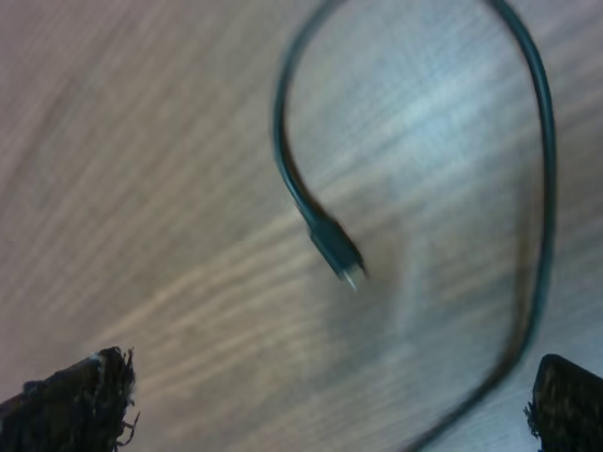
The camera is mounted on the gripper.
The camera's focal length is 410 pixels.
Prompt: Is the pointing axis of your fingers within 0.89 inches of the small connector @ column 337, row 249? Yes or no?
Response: Yes

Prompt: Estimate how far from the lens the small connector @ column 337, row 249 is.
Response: About 6.8 inches

